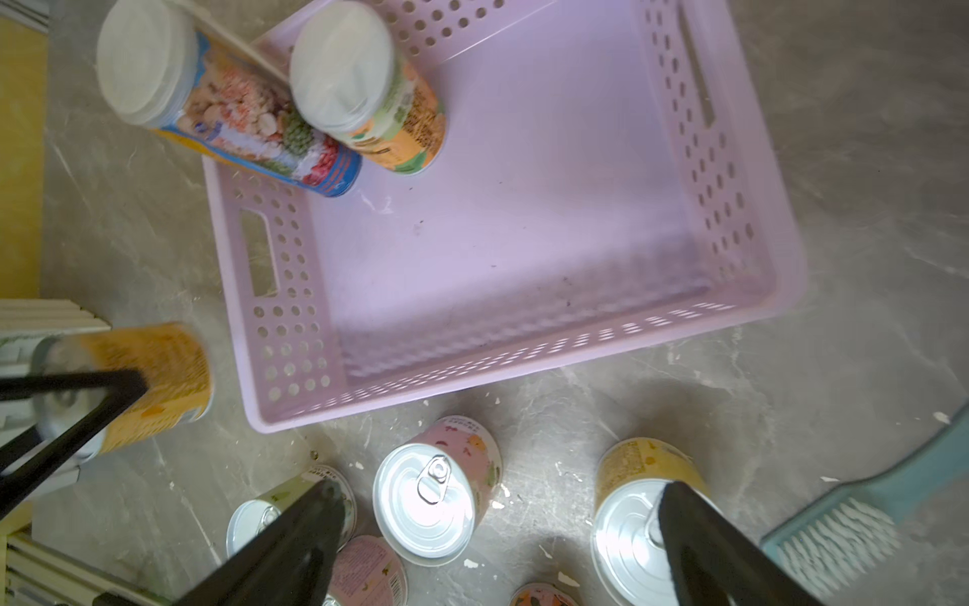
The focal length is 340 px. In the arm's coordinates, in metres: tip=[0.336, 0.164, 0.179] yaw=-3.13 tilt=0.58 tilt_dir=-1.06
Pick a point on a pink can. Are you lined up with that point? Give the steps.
Pink can: pixel (419, 519)
Where the gripper would land: (561, 384)
Error right in the picture ~ -0.089 m
Error up in the picture ~ -0.079 m
Picture right, in the arm's axes = (cos(yaw), sin(yaw)) = (cos(-3.13), sin(-3.13)) = (-1.000, -0.012)
Picture up, in the arm's axes = (-sin(yaw), cos(yaw)) = (0.012, -1.000)
Move = error right * picture right + error up * picture up = -0.089 * (-1.000, -0.012) + (-0.079) * (0.012, -1.000) = (0.088, 0.080) m
Goal = tip + move = (0.336, 0.164) + (0.088, 0.080) = (0.424, 0.244) m
Length of the move = sqrt(0.088**2 + 0.080**2) = 0.119 m
Lined up (within 0.02 m)? 0.119 >= 0.02, so no
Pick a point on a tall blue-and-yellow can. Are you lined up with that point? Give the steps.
Tall blue-and-yellow can: pixel (251, 125)
Where the gripper would land: (561, 384)
Error right in the picture ~ -0.193 m
Error up in the picture ~ 0.166 m
Picture right, in the arm's axes = (cos(yaw), sin(yaw)) = (cos(-3.13), sin(-3.13)) = (-1.000, -0.012)
Picture up, in the arm's axes = (-sin(yaw), cos(yaw)) = (0.012, -1.000)
Move = error right * picture right + error up * picture up = -0.193 * (-1.000, -0.012) + 0.166 * (0.012, -1.000) = (0.195, -0.164) m
Goal = tip + move = (0.336, 0.164) + (0.195, -0.164) = (0.531, 0.000) m
Length of the move = sqrt(0.195**2 + (-0.164)**2) = 0.255 m
Lined up (within 0.02 m)? 0.255 >= 0.02, so no
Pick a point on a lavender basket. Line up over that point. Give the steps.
Lavender basket: pixel (293, 293)
Where the gripper would land: (561, 384)
Error right in the picture ~ -0.232 m
Error up in the picture ~ 0.067 m
Picture right, in the arm's axes = (cos(yaw), sin(yaw)) = (cos(-3.13), sin(-3.13)) = (-1.000, -0.012)
Picture up, in the arm's axes = (-sin(yaw), cos(yaw)) = (0.012, -1.000)
Move = error right * picture right + error up * picture up = -0.232 * (-1.000, -0.012) + 0.067 * (0.012, -1.000) = (0.233, -0.064) m
Goal = tip + move = (0.336, 0.164) + (0.233, -0.064) = (0.569, 0.100) m
Length of the move = sqrt(0.233**2 + (-0.064)**2) = 0.242 m
Lined up before moving (within 0.02 m)? 0.242 >= 0.02, so no
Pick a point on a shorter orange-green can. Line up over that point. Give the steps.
Shorter orange-green can: pixel (399, 125)
Where the gripper would land: (561, 384)
Error right in the picture ~ -0.105 m
Error up in the picture ~ 0.172 m
Picture right, in the arm's axes = (cos(yaw), sin(yaw)) = (cos(-3.13), sin(-3.13)) = (-1.000, -0.012)
Picture up, in the arm's axes = (-sin(yaw), cos(yaw)) = (0.012, -1.000)
Move = error right * picture right + error up * picture up = -0.105 * (-1.000, -0.012) + 0.172 * (0.012, -1.000) = (0.107, -0.171) m
Goal = tip + move = (0.336, 0.164) + (0.107, -0.171) = (0.443, -0.007) m
Length of the move = sqrt(0.107**2 + (-0.171)**2) = 0.202 m
Lined up before moving (within 0.02 m)? 0.202 >= 0.02, so no
